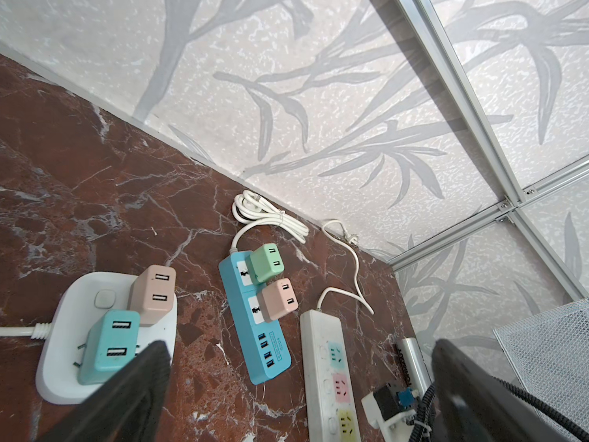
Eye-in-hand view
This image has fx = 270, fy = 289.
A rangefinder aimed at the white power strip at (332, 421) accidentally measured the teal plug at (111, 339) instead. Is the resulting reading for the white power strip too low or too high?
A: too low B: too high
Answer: A: too low
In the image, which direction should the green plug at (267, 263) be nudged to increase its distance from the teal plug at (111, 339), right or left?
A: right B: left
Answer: A: right
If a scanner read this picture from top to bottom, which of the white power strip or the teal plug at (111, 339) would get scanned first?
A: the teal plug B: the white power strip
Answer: A: the teal plug
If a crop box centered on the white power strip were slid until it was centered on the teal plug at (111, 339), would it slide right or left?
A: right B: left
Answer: B: left
